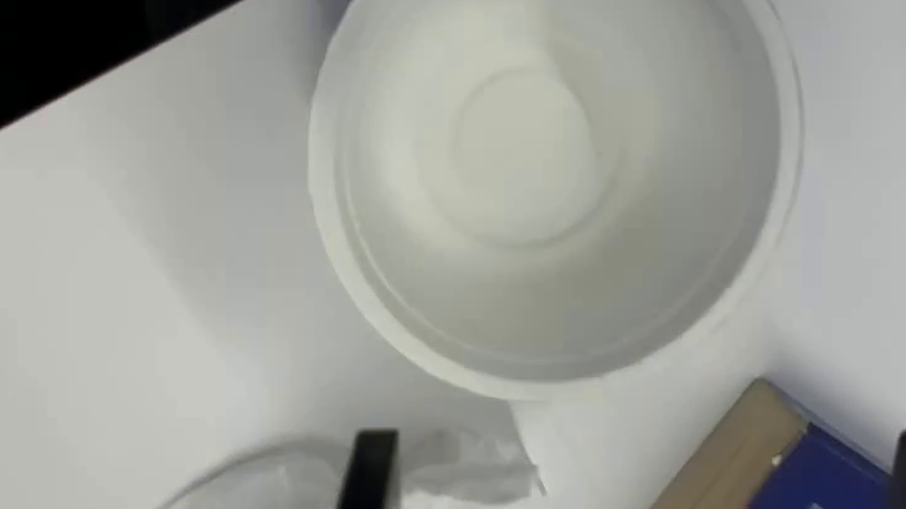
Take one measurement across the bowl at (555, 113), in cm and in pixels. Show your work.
True size ~ 16.2 cm
Edge pixels: (310, 155), (798, 155)
Size in pixels = 798 - 310 = 488 px
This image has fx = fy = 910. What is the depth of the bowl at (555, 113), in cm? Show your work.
Depth = focal length * true size / size in pixels = 910 * 16.2 / 488 = 30.2 cm
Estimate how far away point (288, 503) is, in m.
0.373
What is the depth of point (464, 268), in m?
0.336
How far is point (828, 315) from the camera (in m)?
0.400
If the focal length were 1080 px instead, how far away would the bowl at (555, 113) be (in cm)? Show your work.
Depth = focal length * true size / size in pixels = 1080 * 16.2 / 488 = 35.9 cm
